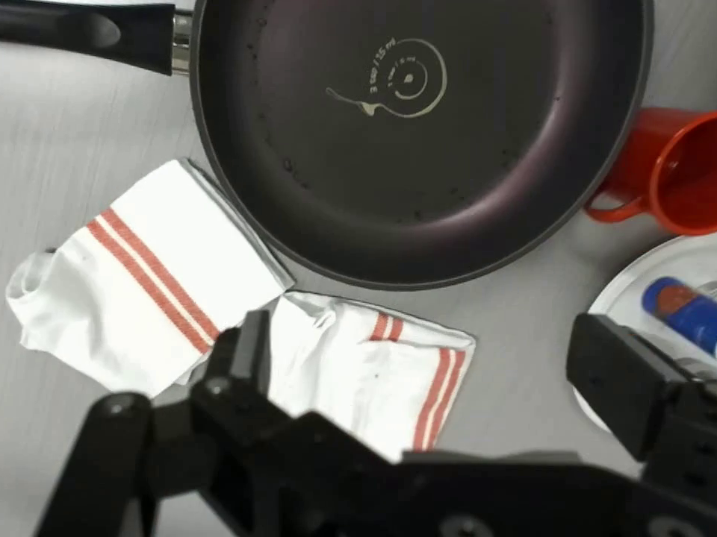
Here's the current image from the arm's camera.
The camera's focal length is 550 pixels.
Operator: Which of the red-striped white towel at (352, 374) and pixel (362, 61) is at the greater distance from the camera?
Robot: the red-striped white towel at (352, 374)
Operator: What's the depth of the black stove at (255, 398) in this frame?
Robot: not in frame
